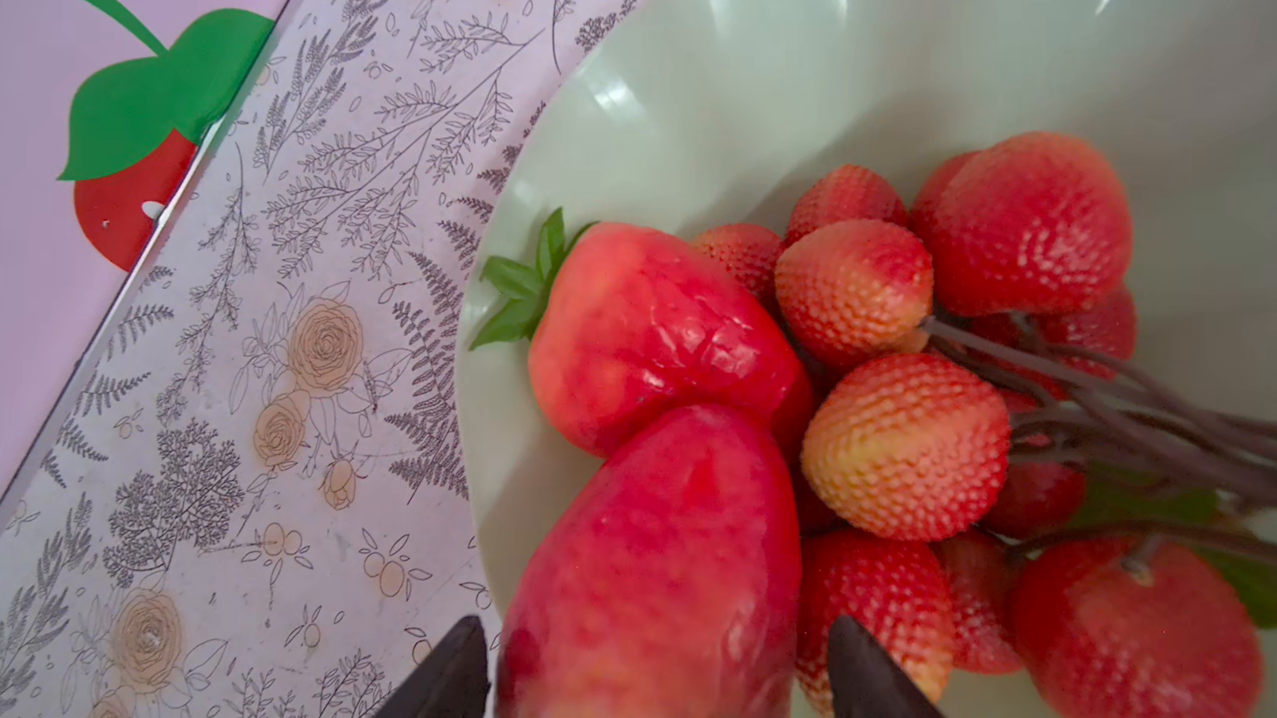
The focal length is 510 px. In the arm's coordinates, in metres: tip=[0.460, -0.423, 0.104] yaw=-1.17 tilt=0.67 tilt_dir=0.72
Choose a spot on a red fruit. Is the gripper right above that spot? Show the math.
Red fruit: pixel (649, 638)
Spot straight below the gripper: (658, 643)
Error right in the image ≈ 0.001 m
Error up in the image ≈ 0.006 m
Image right, in the arm's axes = (cos(yaw), sin(yaw)) = (cos(-1.17), sin(-1.17)) = (0.390, -0.921)
Image up, in the arm's axes = (-sin(yaw), cos(yaw)) = (0.921, 0.390)
Move = error right × image right + error up × image up = 0.001 × (0.390, -0.921) + 0.006 × (0.921, 0.390) = (0.006, 0.001) m
Goal = tip + move = (0.460, -0.423) + (0.006, 0.001) = (0.466, -0.422) m
Length of the move = √(0.006² + 0.001²) = 0.006 m
Lined up (within 0.02 m)? 0.006 < 0.02, so yes
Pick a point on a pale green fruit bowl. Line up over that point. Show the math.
Pale green fruit bowl: pixel (912, 24)
Spot straight below the gripper: (658, 643)
Error right in the image ≈ 0.061 m
Error up in the image ≈ 0.135 m
Image right, in the arm's axes = (cos(yaw), sin(yaw)) = (cos(-1.17), sin(-1.17)) = (0.390, -0.921)
Image up, in the arm's axes = (-sin(yaw), cos(yaw)) = (0.921, 0.390)
Move = error right × image right + error up × image up = 0.061 × (0.390, -0.921) + 0.135 × (0.921, 0.390) = (0.148, -0.004) m
Goal = tip + move = (0.460, -0.423) + (0.148, -0.004) = (0.608, -0.427) m
Length of the move = √(0.148² + (-0.004)²) = 0.148 m
Lined up to begin with (within 0.02 m)? 0.148 ≥ 0.02, so no
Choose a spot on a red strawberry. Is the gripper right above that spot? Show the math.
Red strawberry: pixel (1033, 221)
Spot straight below the gripper: (658, 643)
Error right in the image ≈ 0.075 m
Error up in the image ≈ 0.076 m
Image right, in the arm's axes = (cos(yaw), sin(yaw)) = (cos(-1.17), sin(-1.17)) = (0.390, -0.921)
Image up, in the arm's axes = (-sin(yaw), cos(yaw)) = (0.921, 0.390)
Move = error right × image right + error up × image up = 0.075 × (0.390, -0.921) + 0.076 × (0.921, 0.390) = (0.099, -0.039) m
Goal = tip + move = (0.460, -0.423) + (0.099, -0.039) = (0.559, -0.462) m
Length of the move = √(0.099² + (-0.039)²) = 0.106 m
Lined up (within 0.02 m)? 0.106 ≥ 0.02, so no
